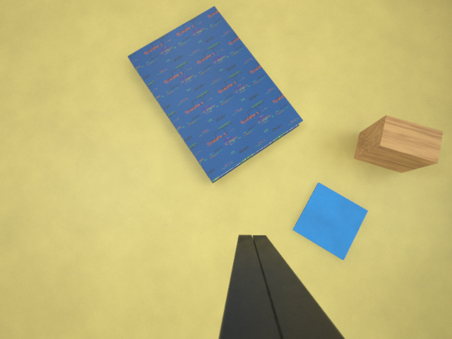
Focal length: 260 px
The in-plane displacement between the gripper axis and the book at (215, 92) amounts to 3.5 centimetres left and 12.8 centimetres up.
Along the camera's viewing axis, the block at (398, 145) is 30.6 centimetres out.
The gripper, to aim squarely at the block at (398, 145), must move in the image up.
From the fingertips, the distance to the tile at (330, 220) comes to 24.7 centimetres.
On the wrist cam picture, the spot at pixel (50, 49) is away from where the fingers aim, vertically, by 20.0 centimetres up.
